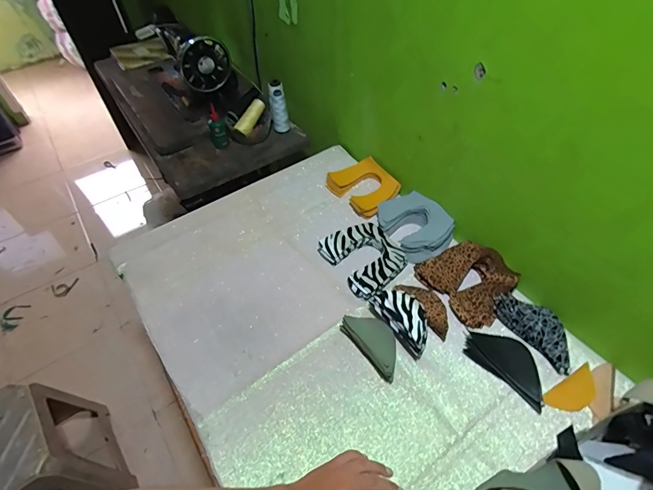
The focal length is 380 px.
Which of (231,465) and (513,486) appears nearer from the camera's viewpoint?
(513,486)

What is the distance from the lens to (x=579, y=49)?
46.9 cm

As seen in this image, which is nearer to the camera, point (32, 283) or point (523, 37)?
point (523, 37)

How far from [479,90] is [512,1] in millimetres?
123

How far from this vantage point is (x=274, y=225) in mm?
850

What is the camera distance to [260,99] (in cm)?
105.6

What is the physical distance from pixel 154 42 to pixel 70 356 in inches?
48.24

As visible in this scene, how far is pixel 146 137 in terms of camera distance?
1069mm

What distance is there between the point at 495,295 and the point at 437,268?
112 mm

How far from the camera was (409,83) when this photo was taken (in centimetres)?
70.2

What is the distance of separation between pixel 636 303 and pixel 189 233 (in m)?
0.816

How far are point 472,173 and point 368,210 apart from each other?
0.234 metres

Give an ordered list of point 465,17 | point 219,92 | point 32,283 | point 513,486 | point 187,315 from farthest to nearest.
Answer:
point 32,283, point 219,92, point 187,315, point 465,17, point 513,486

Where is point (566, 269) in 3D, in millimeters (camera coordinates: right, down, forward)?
(390, 40, 616)

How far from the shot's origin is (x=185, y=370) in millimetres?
640

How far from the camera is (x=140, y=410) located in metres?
1.335

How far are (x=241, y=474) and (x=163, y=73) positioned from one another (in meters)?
1.223

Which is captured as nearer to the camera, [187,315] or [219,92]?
[187,315]

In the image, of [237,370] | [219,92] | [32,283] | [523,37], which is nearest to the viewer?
[523,37]

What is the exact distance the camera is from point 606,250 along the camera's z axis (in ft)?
1.838

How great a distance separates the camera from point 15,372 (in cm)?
140.6

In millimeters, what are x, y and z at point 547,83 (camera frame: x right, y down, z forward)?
(298, -217, 510)

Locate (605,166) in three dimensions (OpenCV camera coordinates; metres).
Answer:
(0.383, -0.108, 0.519)
